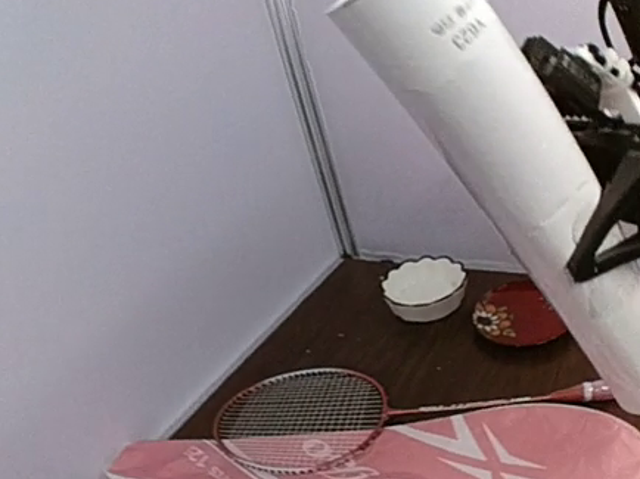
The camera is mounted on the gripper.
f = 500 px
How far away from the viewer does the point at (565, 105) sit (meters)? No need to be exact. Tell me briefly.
In this image, the depth of the point at (565, 105) is roughly 0.26 m.
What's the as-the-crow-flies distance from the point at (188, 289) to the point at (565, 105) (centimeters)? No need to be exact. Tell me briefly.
The estimated distance from the point at (565, 105) to the point at (188, 289) is 62 cm.
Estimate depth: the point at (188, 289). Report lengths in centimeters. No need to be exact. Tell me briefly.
The point at (188, 289) appears at a camera distance of 75 cm.
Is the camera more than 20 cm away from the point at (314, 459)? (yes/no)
Yes.
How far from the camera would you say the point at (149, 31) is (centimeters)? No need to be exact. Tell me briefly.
From the viewpoint of this photo, the point at (149, 31) is 68 cm away.
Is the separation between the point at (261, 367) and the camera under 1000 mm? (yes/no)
Yes.
